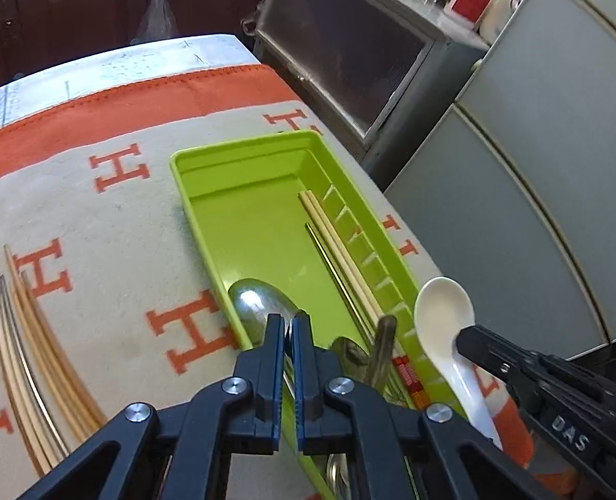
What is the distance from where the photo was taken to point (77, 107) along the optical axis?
231 mm

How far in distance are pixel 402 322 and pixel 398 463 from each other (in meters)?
0.17

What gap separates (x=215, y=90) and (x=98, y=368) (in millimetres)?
286

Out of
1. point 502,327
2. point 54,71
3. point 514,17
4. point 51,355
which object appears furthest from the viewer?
point 502,327

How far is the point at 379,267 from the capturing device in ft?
0.73

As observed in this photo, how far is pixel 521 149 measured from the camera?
17.08 inches

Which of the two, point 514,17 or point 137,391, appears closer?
point 137,391

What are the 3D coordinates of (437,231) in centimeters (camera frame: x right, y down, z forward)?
(28.3, -3.8, 64.9)

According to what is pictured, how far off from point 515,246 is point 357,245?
435mm

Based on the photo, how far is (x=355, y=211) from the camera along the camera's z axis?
0.748 feet

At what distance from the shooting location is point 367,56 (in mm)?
592

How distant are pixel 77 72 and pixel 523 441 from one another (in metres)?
0.64

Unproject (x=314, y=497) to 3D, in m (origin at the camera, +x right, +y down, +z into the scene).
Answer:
(0.007, 0.158, 0.157)

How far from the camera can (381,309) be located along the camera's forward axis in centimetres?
22.7

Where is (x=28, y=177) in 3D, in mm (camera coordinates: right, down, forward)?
(-237, -59, 185)

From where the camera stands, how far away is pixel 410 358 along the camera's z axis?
0.701 ft

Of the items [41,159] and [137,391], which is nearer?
[137,391]

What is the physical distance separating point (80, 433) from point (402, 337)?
225 mm

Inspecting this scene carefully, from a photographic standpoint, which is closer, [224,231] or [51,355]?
[51,355]

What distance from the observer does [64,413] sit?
5.07 inches

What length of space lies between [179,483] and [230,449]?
0.90 inches

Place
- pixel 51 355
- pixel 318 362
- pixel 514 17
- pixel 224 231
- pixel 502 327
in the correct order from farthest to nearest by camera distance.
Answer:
1. pixel 502 327
2. pixel 514 17
3. pixel 224 231
4. pixel 51 355
5. pixel 318 362

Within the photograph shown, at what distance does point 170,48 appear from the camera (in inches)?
12.72
